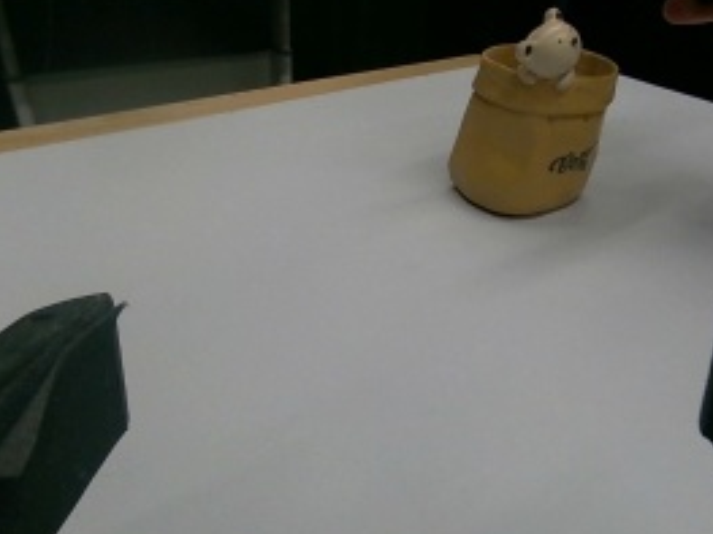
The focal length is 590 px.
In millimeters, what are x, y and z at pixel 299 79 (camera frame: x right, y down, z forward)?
(-183, -600, 1911)

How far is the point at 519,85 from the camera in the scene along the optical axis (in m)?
0.302

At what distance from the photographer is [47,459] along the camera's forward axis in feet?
0.226

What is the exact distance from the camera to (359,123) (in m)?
0.463

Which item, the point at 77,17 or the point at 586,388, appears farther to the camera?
the point at 77,17

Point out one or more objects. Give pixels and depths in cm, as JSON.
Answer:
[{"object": "cup", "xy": [530, 131], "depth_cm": 31.0}]

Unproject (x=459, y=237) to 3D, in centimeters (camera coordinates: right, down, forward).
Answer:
(5.5, -1.6, 31.9)

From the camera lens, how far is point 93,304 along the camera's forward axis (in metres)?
0.084

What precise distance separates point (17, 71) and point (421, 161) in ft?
4.825

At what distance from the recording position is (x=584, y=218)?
34.5 centimetres

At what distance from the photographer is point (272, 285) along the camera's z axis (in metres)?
0.274

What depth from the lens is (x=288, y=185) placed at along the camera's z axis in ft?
1.187

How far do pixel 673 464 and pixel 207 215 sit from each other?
249 mm

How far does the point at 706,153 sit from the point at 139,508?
44.8 cm

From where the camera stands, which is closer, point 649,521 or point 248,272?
point 649,521

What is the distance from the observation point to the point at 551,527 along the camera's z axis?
0.574 feet

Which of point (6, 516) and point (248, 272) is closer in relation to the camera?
point (6, 516)

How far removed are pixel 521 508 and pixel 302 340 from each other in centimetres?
10.6
